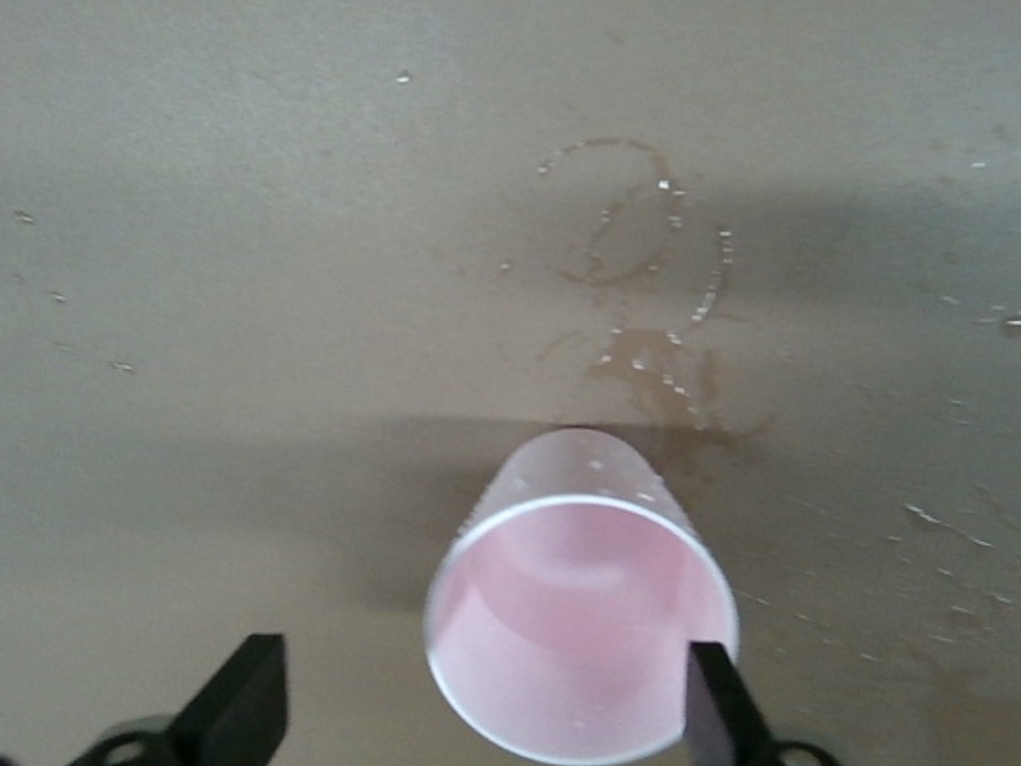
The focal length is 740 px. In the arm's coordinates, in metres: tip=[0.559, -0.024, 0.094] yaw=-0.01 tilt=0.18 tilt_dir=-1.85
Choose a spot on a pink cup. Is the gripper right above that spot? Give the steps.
Pink cup: at (523, 664)
Where the gripper would land: (516, 511)
Offset right in the image ≈ 0.005 m
Offset up in the image ≈ -0.027 m
Image right, in the arm's axes = (cos(yaw), sin(yaw)) = (cos(-0.01), sin(-0.01)) = (1.000, -0.010)
Image up, in the arm's axes = (-sin(yaw), cos(yaw)) = (0.010, 1.000)
Move = offset right × image right + offset up × image up = 0.005 × (1.000, -0.010) + (-0.027) × (0.010, 1.000) = (0.005, -0.027) m
New position = tip + move = (0.559, -0.024) + (0.005, -0.027) = (0.564, -0.051) m
Length of the move = √(0.005² + (-0.027)²) = 0.027 m
Lined up (within 0.02 m)? 0.027 ≥ 0.02, so no
